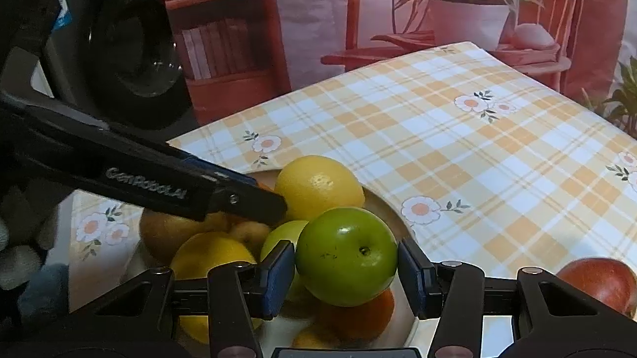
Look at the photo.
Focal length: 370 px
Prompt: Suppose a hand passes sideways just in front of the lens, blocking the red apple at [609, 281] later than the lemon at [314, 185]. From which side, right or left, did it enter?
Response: left

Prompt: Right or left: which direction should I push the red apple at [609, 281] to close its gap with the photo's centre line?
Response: left

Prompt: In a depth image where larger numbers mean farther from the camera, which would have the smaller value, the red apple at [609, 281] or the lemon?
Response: the red apple

